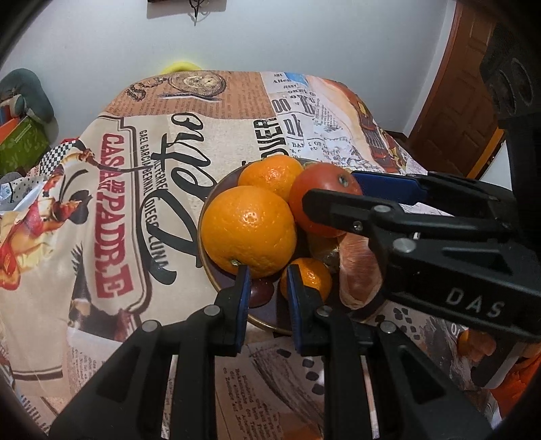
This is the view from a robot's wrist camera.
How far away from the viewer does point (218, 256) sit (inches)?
5.1
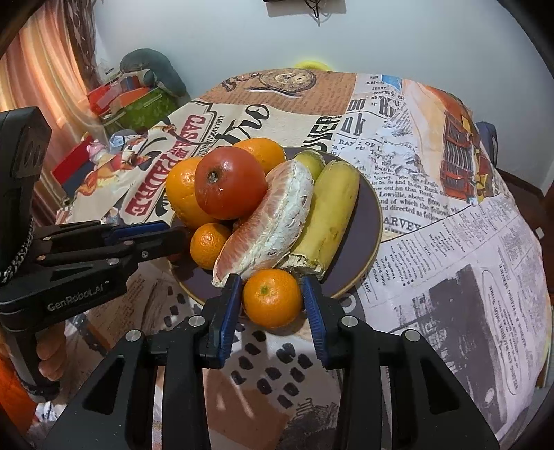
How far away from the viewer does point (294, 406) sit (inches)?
3.9
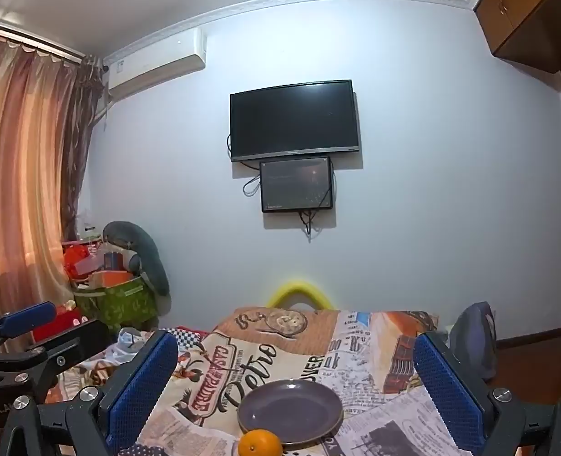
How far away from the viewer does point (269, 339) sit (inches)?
29.7
